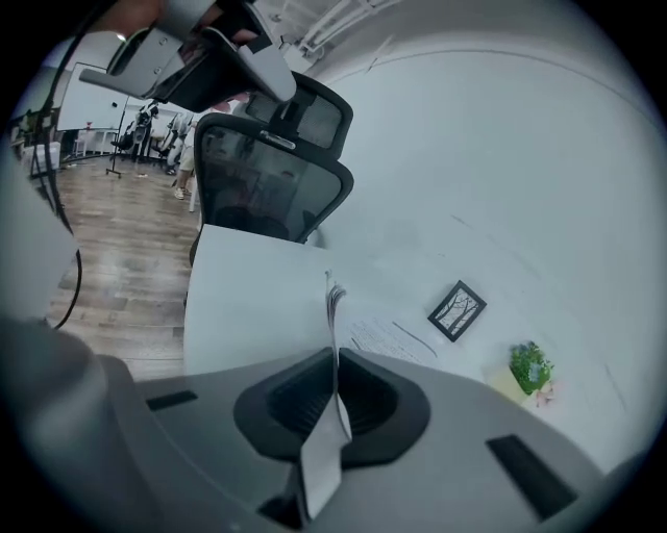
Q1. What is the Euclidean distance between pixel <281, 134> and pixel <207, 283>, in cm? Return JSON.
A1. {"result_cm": 37.5}

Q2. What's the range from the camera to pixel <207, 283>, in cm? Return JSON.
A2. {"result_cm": 17.3}

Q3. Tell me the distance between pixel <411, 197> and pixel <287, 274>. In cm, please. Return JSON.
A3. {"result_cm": 57.3}

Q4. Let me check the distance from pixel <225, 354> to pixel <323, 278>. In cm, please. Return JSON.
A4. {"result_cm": 23.8}

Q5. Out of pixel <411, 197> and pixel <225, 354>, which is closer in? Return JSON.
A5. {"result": "pixel <225, 354>"}

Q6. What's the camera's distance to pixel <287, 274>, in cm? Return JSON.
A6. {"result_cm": 28.4}

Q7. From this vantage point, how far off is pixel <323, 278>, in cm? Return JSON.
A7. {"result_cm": 33.8}

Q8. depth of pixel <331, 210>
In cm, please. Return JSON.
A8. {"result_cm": 54.5}

